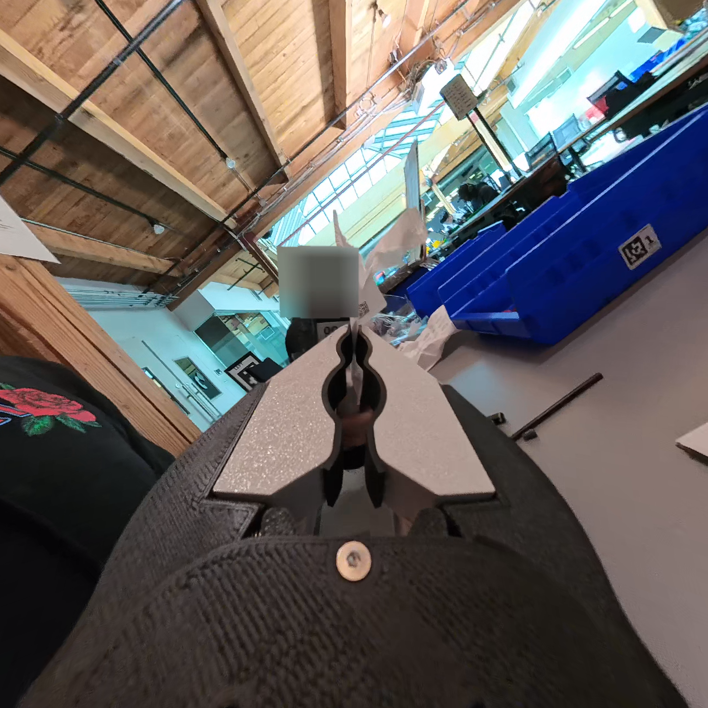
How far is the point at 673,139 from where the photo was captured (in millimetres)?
288

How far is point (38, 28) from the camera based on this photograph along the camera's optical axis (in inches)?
72.98

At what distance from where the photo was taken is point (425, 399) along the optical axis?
0.089 meters

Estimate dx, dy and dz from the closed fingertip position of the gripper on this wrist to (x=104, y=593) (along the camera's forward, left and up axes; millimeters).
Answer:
(-104, 41, -54)

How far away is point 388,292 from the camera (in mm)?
1536

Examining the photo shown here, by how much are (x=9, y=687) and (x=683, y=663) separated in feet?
0.907

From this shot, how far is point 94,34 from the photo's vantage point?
6.733ft

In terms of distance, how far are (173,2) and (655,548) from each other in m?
2.995

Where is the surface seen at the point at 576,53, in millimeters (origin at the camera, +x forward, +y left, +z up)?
(4363, -3263, 4411)

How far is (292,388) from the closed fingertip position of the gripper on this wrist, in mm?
68

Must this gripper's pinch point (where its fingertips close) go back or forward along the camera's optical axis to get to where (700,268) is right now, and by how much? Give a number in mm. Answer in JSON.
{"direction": "forward", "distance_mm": 117}

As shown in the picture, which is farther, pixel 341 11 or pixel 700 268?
pixel 341 11

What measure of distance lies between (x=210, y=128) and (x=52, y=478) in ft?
14.203

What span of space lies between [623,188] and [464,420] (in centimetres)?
36.4

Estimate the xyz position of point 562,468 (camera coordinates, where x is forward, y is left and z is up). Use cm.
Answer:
(20.0, -14.1, -7.7)

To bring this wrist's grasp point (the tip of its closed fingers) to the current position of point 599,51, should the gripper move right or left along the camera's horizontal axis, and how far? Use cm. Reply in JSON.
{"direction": "right", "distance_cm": 337.2}

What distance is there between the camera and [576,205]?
49.0 centimetres

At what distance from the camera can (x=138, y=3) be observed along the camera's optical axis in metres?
2.067

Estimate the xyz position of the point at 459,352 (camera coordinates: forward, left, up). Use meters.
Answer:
(0.501, -0.178, 0.003)

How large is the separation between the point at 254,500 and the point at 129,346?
4.647 metres

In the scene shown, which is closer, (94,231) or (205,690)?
(205,690)

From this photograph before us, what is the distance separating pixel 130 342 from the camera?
382.9cm

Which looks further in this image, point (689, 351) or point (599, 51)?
point (599, 51)

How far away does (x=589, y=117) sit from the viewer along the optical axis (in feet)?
12.736

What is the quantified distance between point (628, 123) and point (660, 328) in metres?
2.082

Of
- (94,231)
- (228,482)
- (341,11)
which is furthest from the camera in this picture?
(94,231)

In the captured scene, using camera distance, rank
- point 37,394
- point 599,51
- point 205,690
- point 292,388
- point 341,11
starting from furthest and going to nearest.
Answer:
point 599,51
point 341,11
point 37,394
point 292,388
point 205,690
